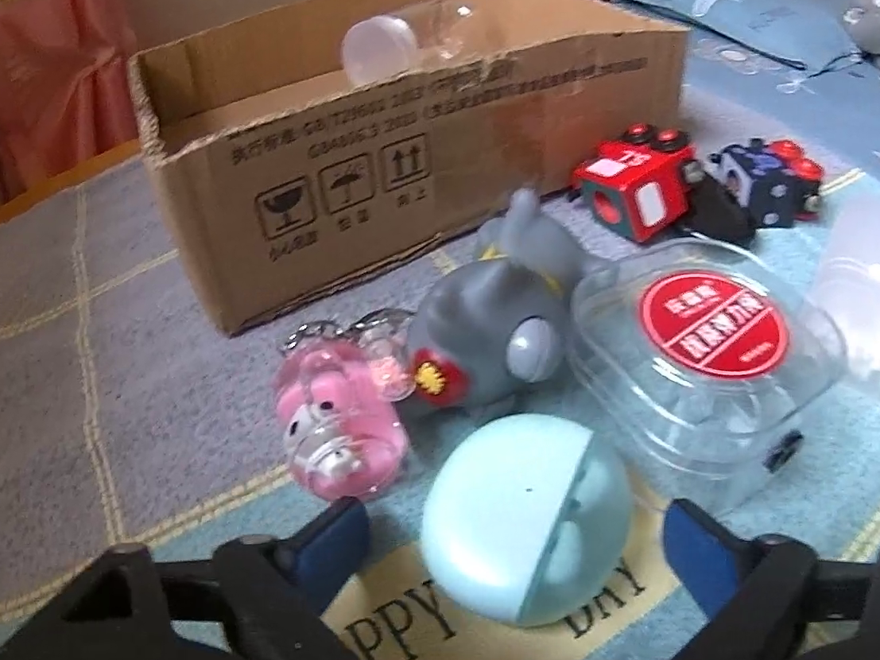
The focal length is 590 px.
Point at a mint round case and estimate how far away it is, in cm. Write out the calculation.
Location: (525, 527)
Edges: (432, 485), (623, 552)
Size in the image = √((623 - 432)² + (552 - 485)²) = 202 px
Real size ≈ 5.1 cm
Depth = focal length · real size / size in the image = 590 · 5.1 / 202 = 14.9 cm
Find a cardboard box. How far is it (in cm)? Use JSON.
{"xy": [406, 152], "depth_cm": 20.7}
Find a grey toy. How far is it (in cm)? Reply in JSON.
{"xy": [491, 328], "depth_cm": 15.0}
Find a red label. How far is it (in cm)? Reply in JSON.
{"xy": [706, 343], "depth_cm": 15.4}
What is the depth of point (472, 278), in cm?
14.9
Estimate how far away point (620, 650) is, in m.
0.135
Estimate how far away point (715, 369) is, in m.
0.147
